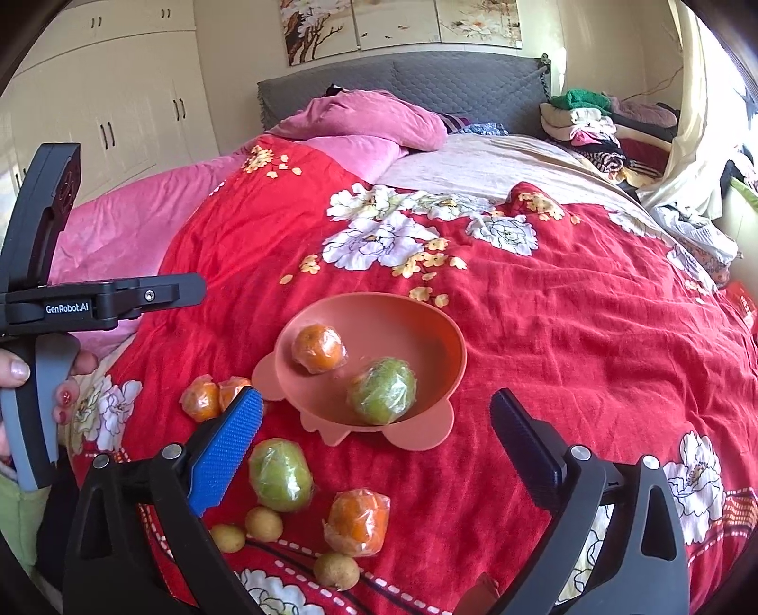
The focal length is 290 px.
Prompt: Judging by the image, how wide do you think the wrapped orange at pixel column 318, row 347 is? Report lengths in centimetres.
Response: My estimate is 4.2 centimetres.

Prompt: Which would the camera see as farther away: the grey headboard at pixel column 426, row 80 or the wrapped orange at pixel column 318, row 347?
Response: The grey headboard sits farther back.

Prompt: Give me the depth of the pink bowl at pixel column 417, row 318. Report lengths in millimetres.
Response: Maybe 255 millimetres.

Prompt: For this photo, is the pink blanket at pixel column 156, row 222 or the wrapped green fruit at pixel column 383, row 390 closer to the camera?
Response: The wrapped green fruit, it seems.

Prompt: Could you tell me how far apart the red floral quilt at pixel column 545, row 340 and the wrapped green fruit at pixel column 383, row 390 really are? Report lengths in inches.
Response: Roughly 5.8 inches.

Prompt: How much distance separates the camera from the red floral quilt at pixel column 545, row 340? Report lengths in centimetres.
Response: I'd say 21.7 centimetres.

